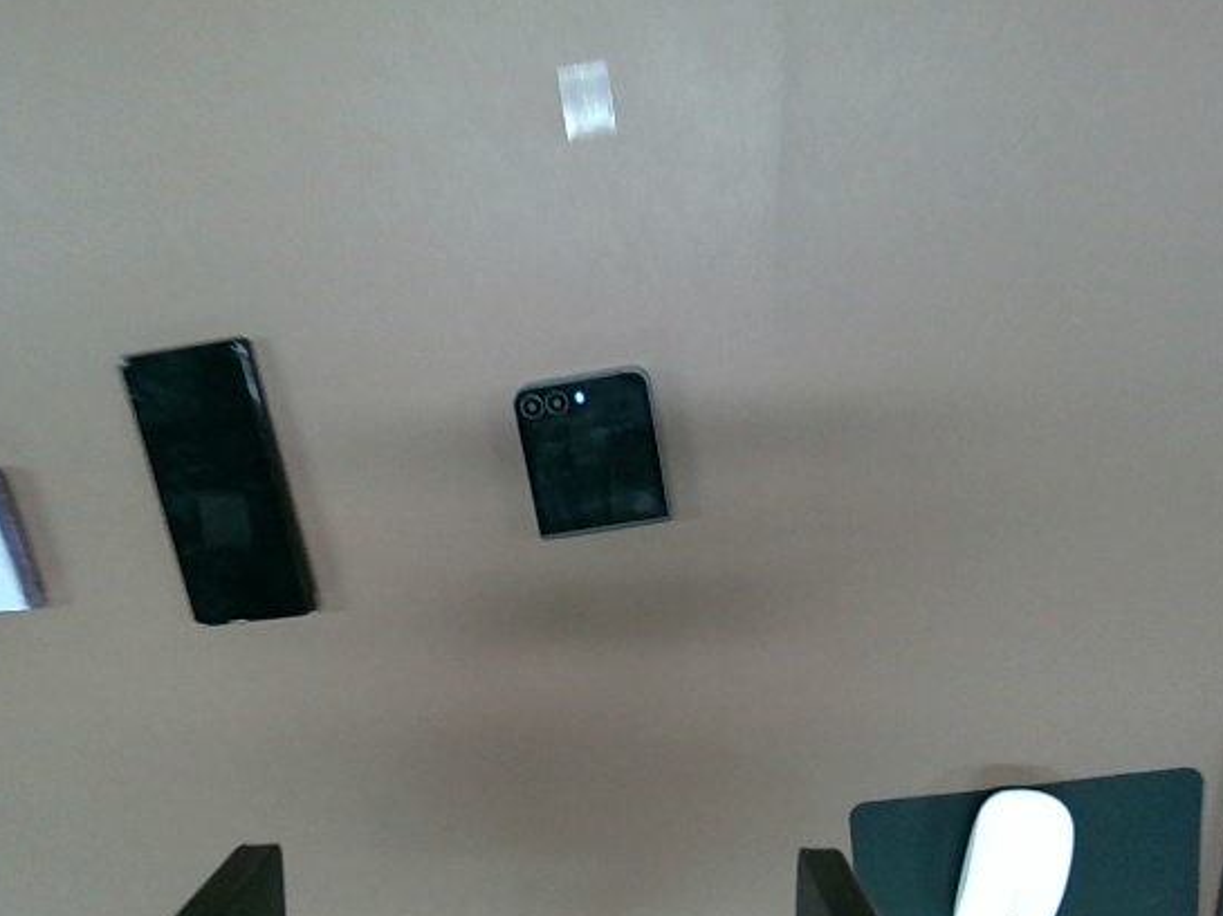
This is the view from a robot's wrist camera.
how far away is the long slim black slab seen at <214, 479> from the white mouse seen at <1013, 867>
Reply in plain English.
Roughly 514 millimeters in a straight line.
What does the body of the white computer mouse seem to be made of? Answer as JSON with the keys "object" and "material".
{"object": "white computer mouse", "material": "plastic"}
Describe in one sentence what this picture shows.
A view down onto a plain beige-grey surface with a long black phone-like slab, a compact squarish black device with two camera lenses, a white mouse on a dark mat, a small shiny patch at the top, and dark gripper tips at the bottom edge.
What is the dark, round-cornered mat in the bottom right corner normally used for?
Moving a computer mouse on
